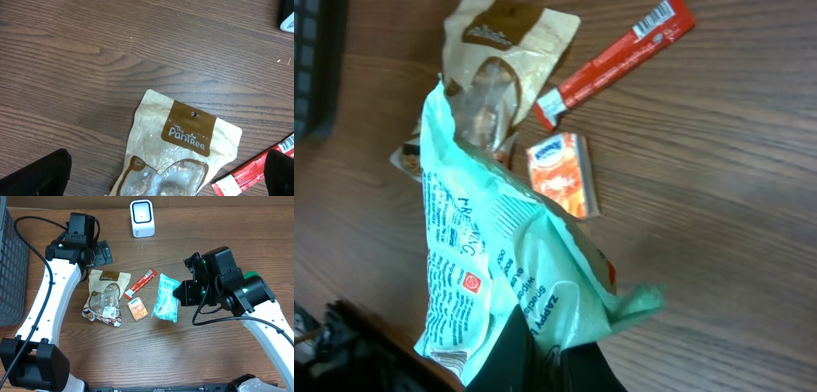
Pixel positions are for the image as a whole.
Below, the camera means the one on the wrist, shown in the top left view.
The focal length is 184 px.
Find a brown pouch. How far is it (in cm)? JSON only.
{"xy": [178, 148], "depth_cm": 24.4}
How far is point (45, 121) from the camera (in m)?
0.273
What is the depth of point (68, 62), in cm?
28.1
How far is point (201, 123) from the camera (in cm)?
26.8
